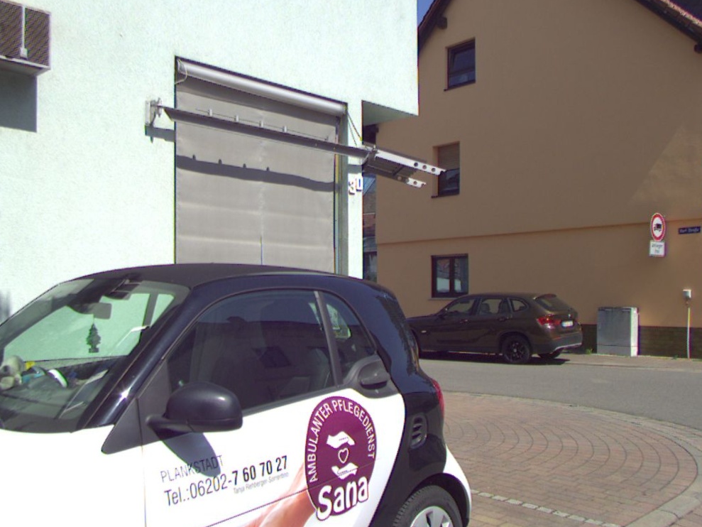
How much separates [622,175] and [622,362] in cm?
461

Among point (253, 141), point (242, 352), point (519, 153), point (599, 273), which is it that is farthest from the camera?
point (519, 153)

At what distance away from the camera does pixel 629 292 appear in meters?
17.8

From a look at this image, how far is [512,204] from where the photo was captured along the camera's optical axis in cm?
1988

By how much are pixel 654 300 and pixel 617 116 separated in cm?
425

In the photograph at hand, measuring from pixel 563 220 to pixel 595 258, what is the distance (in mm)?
1220

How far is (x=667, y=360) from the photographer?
16.0 m

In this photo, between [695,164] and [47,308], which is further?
[695,164]

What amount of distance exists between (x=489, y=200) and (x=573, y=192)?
2.35 m

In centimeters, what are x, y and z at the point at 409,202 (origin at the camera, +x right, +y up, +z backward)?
(167, 177, -2232)

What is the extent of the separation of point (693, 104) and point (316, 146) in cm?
1199

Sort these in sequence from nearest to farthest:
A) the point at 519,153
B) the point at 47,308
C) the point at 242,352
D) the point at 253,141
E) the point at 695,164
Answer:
the point at 47,308 < the point at 242,352 < the point at 253,141 < the point at 695,164 < the point at 519,153

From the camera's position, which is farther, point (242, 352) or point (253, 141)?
point (253, 141)

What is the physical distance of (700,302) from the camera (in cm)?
1681

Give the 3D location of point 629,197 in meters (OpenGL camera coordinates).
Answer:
(6.31, 1.46, -17.81)

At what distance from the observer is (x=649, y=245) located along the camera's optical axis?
17600 mm

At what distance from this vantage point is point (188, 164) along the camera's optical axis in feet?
21.9

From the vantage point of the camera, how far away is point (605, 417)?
864 cm

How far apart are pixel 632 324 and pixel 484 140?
6194 mm

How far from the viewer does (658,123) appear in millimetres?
17468

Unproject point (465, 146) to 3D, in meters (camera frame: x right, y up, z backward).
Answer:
(3.11, 3.17, -20.93)

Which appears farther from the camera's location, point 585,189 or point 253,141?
point 585,189

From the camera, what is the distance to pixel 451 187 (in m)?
25.5
